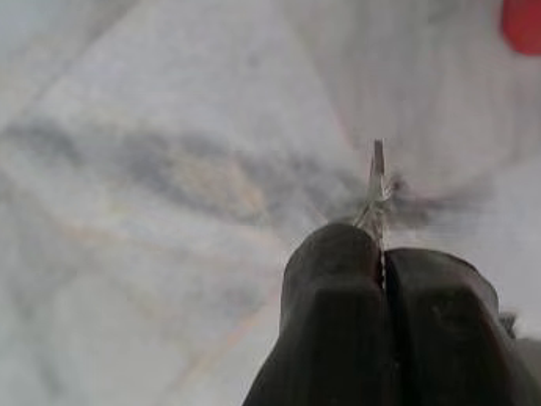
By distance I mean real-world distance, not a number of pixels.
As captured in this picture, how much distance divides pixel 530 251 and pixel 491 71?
18.5 centimetres

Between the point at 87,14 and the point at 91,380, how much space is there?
14.66 inches

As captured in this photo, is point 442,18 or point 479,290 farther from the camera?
point 442,18

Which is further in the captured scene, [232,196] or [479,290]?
[232,196]

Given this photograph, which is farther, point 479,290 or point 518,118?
point 518,118

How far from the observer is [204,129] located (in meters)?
0.658

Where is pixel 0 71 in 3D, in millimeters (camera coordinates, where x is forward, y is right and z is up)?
(683, -274, 134)

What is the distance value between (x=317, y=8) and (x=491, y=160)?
0.233 m

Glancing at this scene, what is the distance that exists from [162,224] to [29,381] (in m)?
0.209

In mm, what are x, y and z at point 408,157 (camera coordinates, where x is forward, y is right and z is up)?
(630, 138, 45)

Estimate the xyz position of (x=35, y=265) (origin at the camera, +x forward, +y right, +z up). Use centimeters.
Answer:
(66.8, -23.8, -6.5)

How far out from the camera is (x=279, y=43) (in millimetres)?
653

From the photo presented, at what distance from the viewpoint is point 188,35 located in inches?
26.14

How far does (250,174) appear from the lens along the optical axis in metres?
0.651

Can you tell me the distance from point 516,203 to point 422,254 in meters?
0.577

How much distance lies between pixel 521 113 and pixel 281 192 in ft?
0.832

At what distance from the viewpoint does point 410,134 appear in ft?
2.074

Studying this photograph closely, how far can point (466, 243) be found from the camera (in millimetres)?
618

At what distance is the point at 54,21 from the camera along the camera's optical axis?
26.77 inches

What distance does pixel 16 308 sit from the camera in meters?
0.668

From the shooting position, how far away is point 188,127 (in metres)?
0.660
